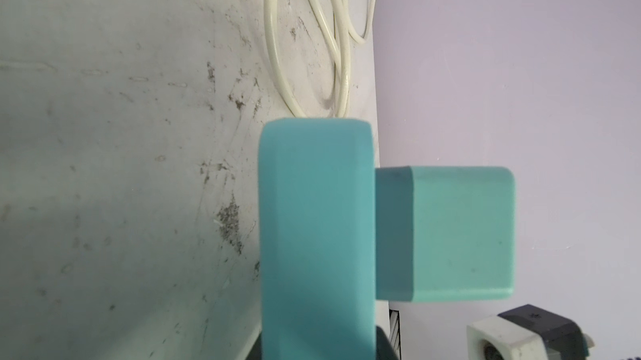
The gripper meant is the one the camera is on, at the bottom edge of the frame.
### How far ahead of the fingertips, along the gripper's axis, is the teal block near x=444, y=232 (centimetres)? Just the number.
0.6

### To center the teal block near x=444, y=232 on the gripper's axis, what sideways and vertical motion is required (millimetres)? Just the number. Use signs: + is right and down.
[+37, -40]

